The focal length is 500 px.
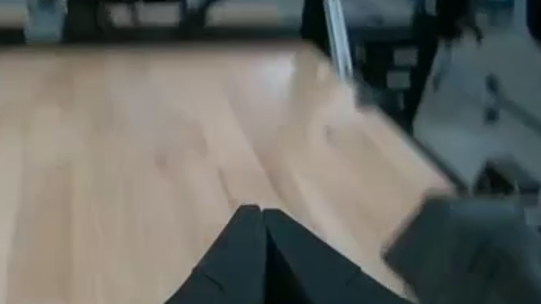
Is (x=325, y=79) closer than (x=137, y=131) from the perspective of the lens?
No

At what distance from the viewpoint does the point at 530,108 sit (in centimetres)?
286.0

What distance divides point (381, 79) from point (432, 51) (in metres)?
0.100

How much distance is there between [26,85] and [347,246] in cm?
42.7

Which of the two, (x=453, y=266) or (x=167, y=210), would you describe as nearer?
(x=453, y=266)

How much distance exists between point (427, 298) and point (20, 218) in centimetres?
31.8

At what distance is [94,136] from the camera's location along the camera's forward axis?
0.516 meters

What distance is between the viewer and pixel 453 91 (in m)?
2.932

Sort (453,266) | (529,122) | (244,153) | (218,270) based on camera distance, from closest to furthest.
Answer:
(218,270) → (453,266) → (244,153) → (529,122)

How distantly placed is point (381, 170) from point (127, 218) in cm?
26.9

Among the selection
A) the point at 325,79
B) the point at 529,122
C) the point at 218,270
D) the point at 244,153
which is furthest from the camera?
the point at 529,122

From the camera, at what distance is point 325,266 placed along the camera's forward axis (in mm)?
78

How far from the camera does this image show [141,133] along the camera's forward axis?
53.5 centimetres

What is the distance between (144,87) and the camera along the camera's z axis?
0.623 meters

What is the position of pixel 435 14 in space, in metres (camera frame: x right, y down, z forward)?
(0.279, -0.236, 0.890)

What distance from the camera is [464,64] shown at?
10.765 feet

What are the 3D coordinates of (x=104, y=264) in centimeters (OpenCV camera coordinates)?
(-12.8, 8.7, 37.3)

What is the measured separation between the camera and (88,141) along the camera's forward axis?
0.506 meters

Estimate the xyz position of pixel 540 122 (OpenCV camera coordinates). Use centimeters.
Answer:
(137.3, -15.4, 274.4)

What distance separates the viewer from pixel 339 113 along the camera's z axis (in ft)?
2.090

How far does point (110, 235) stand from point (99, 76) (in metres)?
0.299

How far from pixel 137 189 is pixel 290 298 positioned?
39.9cm

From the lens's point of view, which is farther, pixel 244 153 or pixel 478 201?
pixel 244 153
